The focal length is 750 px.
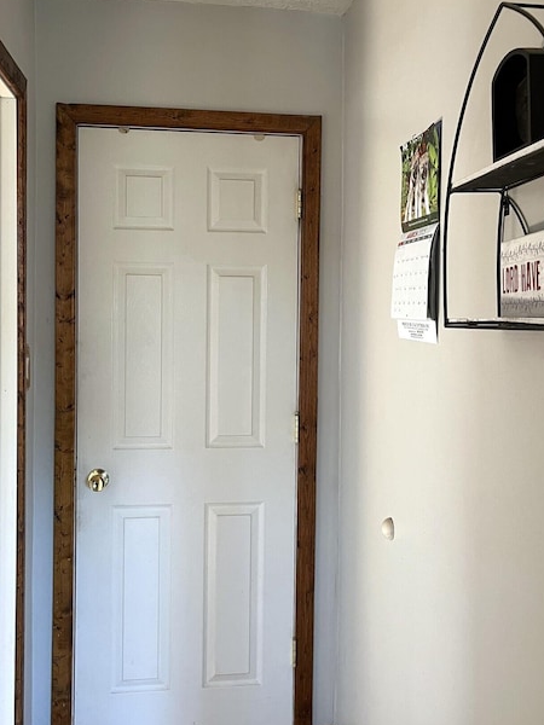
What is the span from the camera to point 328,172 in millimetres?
2363

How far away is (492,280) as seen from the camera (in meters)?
1.23

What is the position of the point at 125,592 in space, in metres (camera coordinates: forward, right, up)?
(2.37, -0.45, -0.71)

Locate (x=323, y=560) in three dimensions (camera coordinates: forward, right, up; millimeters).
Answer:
(2445, 166, -635)

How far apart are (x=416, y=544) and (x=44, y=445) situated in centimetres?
121

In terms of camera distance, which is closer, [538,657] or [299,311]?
[538,657]

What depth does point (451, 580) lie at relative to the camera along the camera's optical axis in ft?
4.67

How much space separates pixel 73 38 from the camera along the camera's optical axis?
2.23 meters

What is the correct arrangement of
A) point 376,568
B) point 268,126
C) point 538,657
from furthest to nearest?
point 268,126 > point 376,568 > point 538,657

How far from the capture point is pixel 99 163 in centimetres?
228

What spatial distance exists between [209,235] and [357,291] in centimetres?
50

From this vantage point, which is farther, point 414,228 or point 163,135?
point 163,135

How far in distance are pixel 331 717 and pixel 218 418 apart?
1044 mm

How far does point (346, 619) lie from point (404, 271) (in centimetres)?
117

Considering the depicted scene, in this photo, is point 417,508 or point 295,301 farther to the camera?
point 295,301

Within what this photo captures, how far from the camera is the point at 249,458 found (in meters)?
2.40

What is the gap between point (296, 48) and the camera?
2.32m

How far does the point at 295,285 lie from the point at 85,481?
89 cm

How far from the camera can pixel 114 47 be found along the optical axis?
225 centimetres

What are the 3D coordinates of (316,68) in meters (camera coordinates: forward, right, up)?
(2.33, 0.14, 0.93)

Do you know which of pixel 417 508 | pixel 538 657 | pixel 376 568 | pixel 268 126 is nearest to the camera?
pixel 538 657

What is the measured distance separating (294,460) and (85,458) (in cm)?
65

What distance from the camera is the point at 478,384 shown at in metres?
1.30
